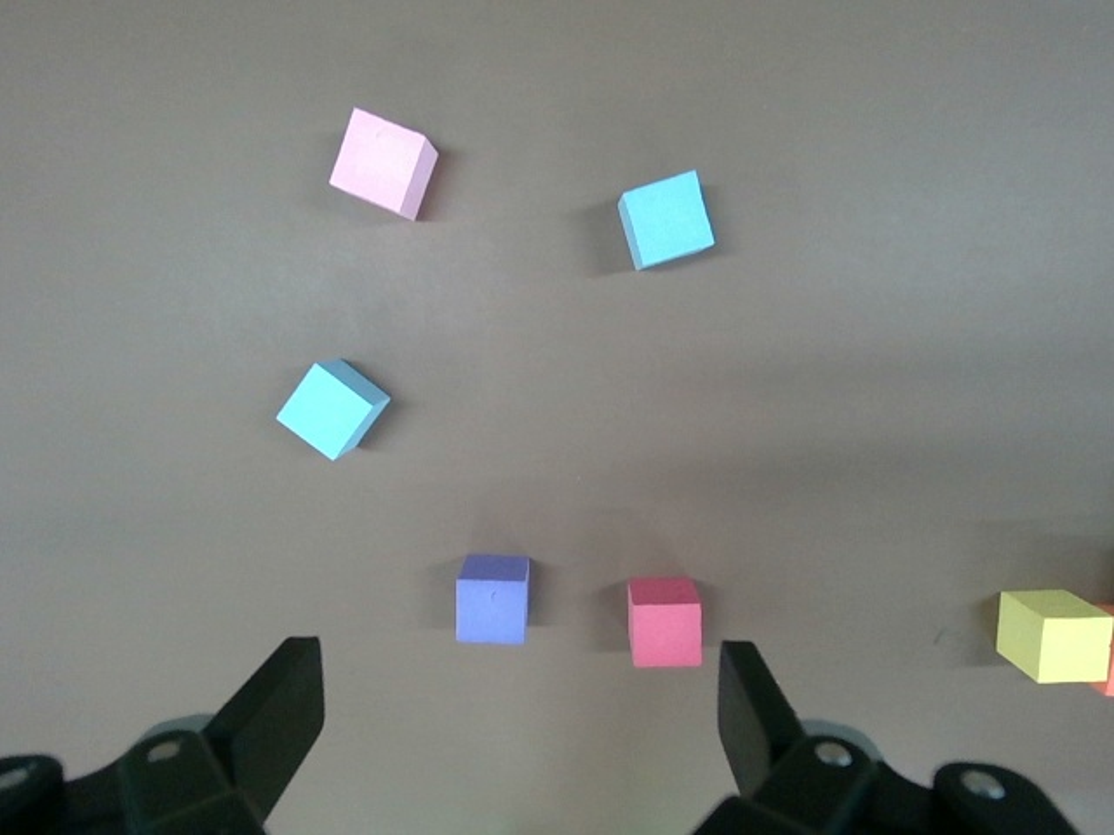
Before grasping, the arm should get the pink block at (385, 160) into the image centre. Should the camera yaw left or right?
Left
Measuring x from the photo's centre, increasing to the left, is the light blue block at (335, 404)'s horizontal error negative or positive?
Positive
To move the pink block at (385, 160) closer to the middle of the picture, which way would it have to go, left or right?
Right
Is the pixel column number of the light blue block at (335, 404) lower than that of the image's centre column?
Yes
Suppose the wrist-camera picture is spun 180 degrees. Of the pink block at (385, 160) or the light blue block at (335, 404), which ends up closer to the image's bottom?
The pink block
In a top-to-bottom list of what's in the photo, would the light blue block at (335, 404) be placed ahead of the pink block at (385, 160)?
No
